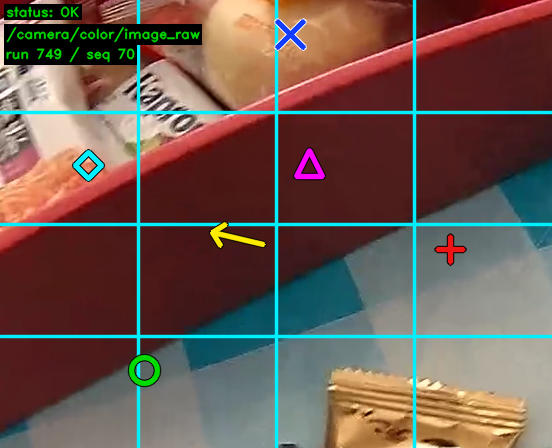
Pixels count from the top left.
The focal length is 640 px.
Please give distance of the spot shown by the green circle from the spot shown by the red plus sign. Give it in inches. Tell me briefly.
roughly 3.8 inches

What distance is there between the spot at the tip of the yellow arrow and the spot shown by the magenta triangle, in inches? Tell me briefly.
About 1.1 inches apart.

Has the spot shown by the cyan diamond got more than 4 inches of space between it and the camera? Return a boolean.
true

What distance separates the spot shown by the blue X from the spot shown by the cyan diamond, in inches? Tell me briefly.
About 2.6 inches apart.

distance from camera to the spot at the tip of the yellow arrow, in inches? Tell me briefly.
Around 6.1 inches.

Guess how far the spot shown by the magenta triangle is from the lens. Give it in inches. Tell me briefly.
5.9 inches, roughly.

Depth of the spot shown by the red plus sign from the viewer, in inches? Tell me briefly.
About 7.3 inches from the camera.

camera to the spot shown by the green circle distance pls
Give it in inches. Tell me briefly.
7.2 inches, roughly.

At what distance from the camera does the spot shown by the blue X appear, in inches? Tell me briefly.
Depth: 6.9 inches.

